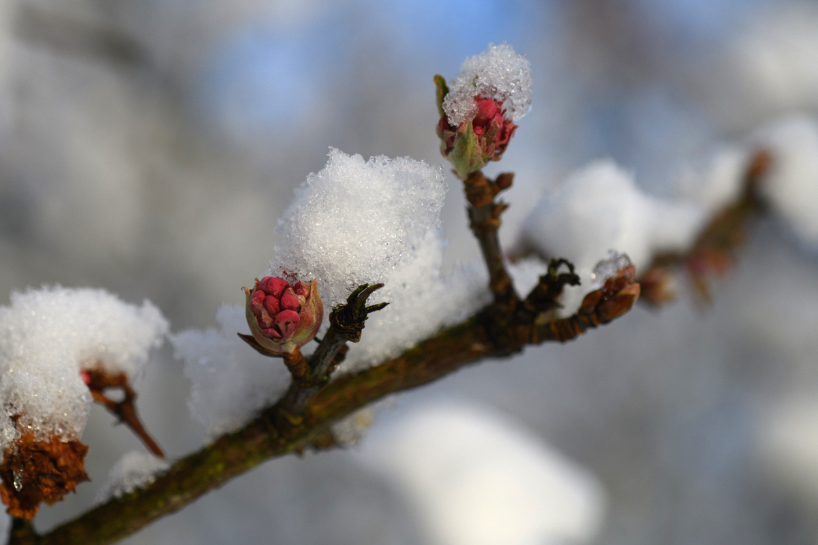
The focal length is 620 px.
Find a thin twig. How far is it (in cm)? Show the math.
Pixel: (489, 231)
Opposite edges: (479, 171), (506, 310)
Apparent size = sqrt((506 - 479)^2 + (310 - 171)^2) = 142 px
Real size ≈ 1.9 cm
Depth = focal length * real size / apparent size = 620 * 1.9 / 142 = 8.3 cm
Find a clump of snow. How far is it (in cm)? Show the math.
Pixel: (377, 249)
Opposite edges: (319, 172), (440, 326)
Apparent size = sqrt((440 - 319)^2 + (326 - 172)^2) = 196 px
Real size ≈ 2.0 cm
Depth = focal length * real size / apparent size = 620 * 2.0 / 196 = 6.3 cm
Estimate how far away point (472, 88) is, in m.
0.068
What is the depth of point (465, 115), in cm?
6.7
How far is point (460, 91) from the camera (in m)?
0.069
